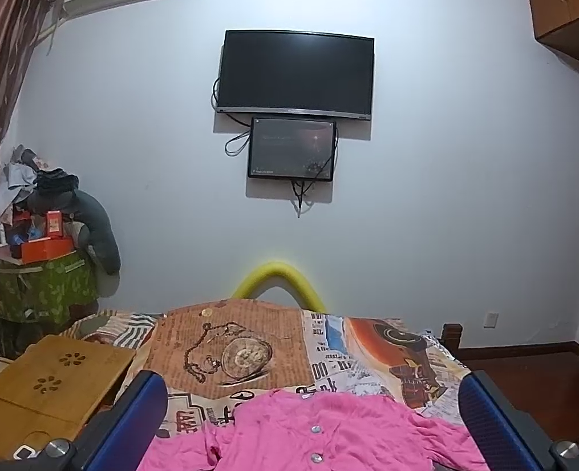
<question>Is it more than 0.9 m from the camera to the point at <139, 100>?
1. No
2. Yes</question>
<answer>2. Yes</answer>
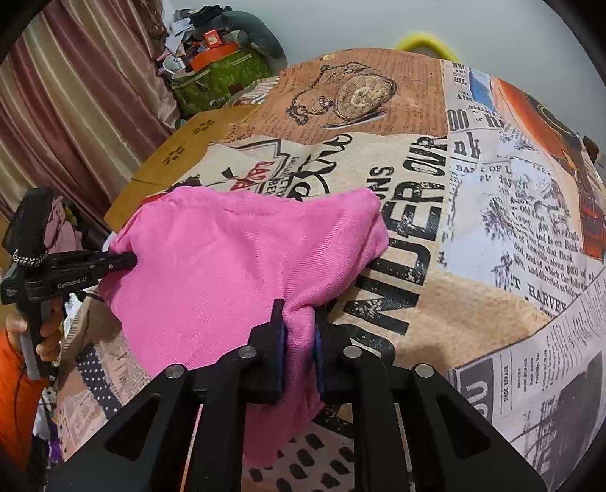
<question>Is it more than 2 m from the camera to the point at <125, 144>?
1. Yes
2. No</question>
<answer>2. No</answer>
